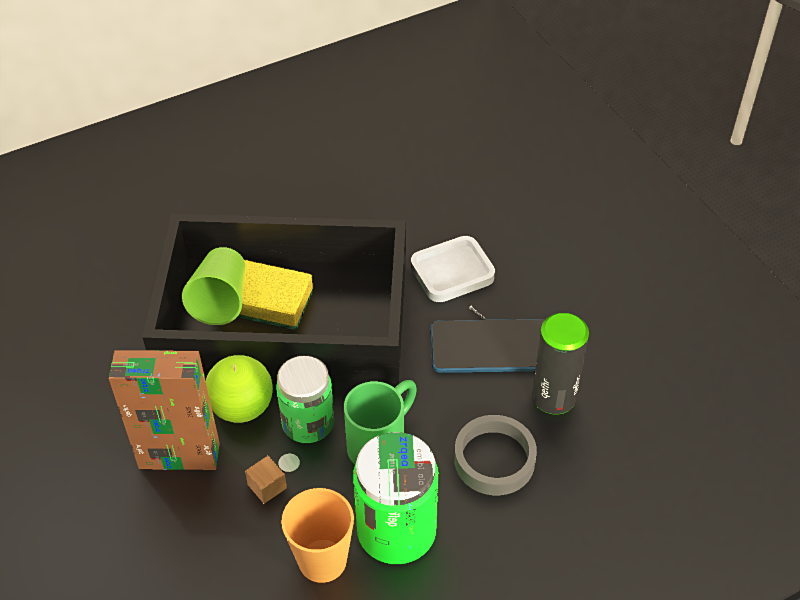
- How far are the coin located at x=289, y=463 and the can located at x=559, y=362 from each other?
(1) 7.8 ft
(2) 1.1 ft
(3) 4.0 ft
(4) 2.1 ft
- (2) 1.1 ft
- Let's figure out how wide the jar located at x=305, y=399 is.
(1) 0.2 ft
(2) 0.1 ft
(3) 0.4 ft
(4) 0.7 ft
- (1) 0.2 ft
- how wide is the can, more than 0.27 ft?
(1) No
(2) Yes
- (1) No
- How distant is the cup located at x=318, y=530 from the jar located at x=305, y=399?
(1) 0.9 ft
(2) 0.5 ft
- (2) 0.5 ft
